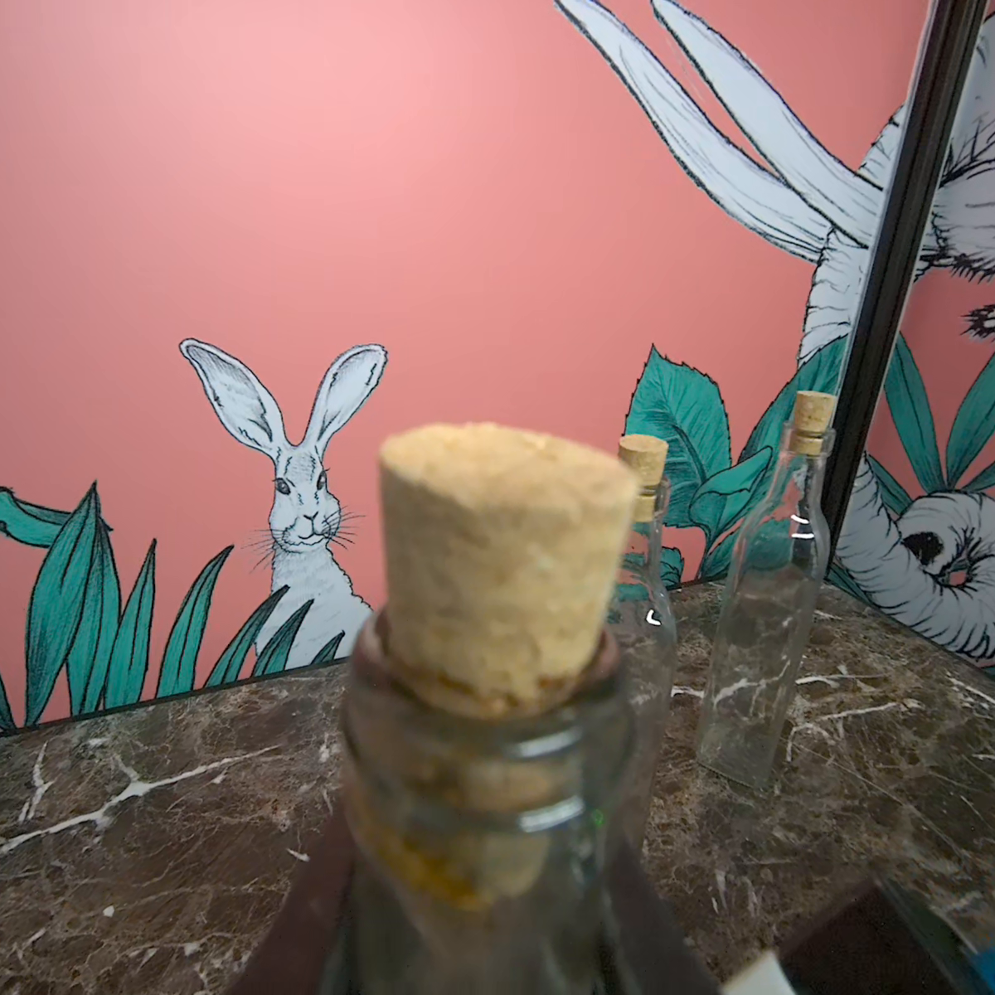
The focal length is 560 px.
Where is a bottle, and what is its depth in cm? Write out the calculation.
Position in the image: (784, 536)
Edge pixels: (732, 779), (815, 392)
Span in the image = sqrt((815 - 732)**2 + (779 - 392)**2) = 396 px
Physical span ~ 27.5 cm
Distance = focal length * physical span / span in the image = 560 * 27.5 / 396 = 38.9 cm
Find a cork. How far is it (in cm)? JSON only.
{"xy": [530, 512], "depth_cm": 5.4}
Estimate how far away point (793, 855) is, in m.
0.373
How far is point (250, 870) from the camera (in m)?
0.358
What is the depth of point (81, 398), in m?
0.427
